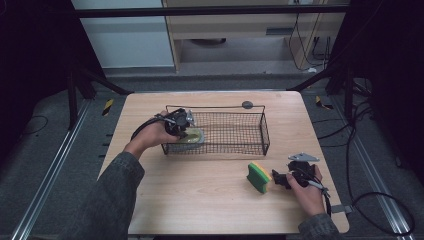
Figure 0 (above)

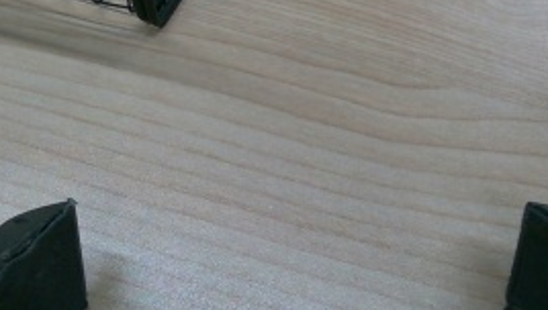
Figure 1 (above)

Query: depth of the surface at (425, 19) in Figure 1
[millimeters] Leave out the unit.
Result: 140
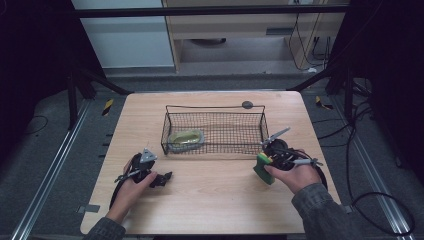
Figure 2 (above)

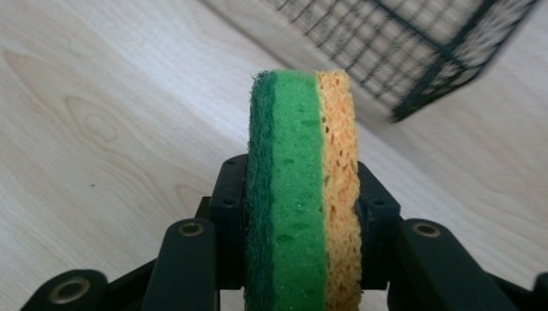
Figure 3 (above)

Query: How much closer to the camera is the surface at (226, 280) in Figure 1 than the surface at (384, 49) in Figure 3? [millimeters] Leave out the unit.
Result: 118
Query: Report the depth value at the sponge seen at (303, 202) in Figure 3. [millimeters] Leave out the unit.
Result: 72
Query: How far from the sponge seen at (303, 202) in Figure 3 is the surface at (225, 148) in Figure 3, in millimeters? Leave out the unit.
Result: 135
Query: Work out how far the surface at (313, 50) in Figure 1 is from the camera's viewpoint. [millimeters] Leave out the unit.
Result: 132
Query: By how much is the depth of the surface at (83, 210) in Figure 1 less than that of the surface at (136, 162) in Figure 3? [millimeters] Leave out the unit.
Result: 94
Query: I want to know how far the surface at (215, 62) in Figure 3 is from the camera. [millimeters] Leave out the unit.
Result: 209
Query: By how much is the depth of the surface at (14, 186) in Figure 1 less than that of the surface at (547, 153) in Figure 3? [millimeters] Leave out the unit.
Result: 103
